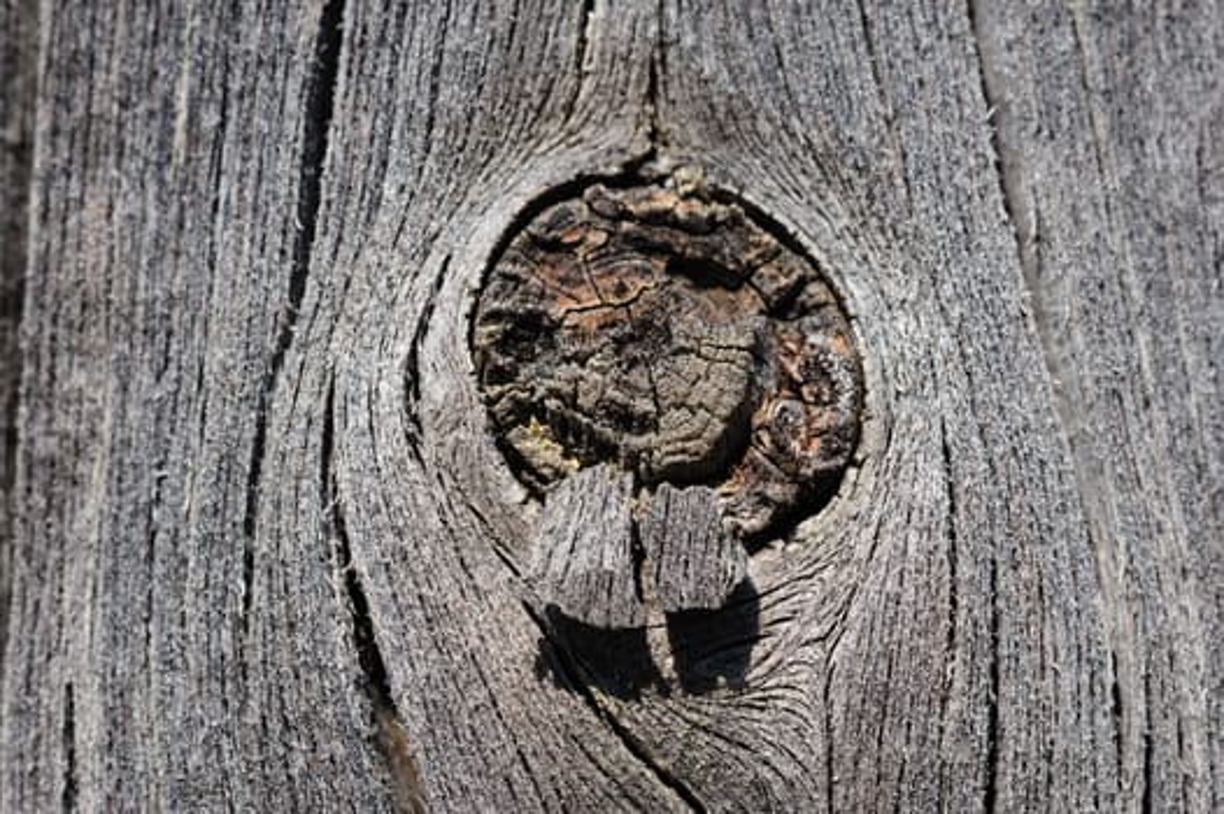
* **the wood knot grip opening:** 30 mm
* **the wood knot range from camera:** 143 mm
